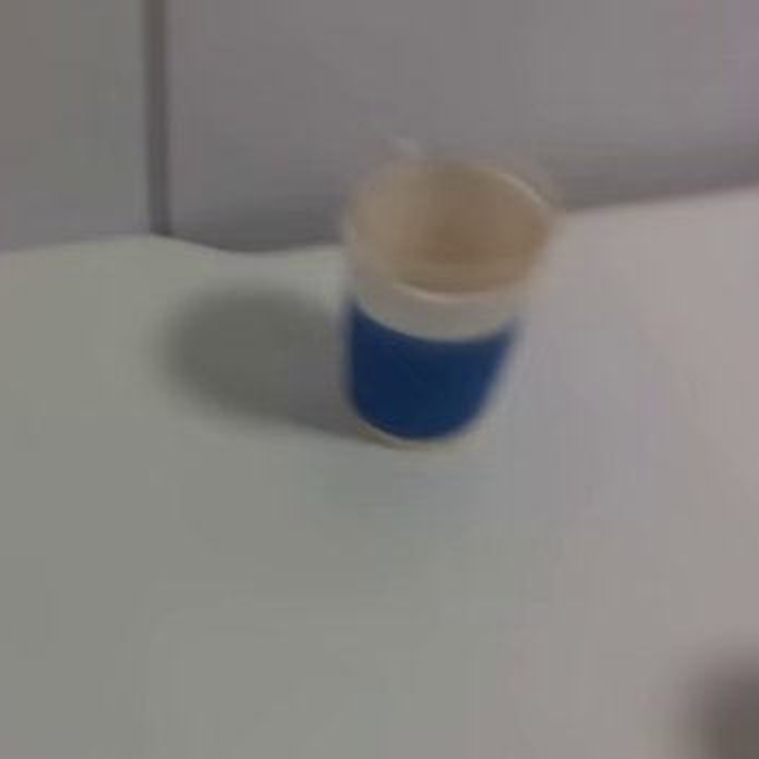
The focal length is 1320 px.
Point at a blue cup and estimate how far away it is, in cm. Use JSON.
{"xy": [447, 239], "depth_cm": 52.3}
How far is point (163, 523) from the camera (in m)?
0.501
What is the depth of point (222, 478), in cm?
52.0
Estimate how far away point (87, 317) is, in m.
0.593
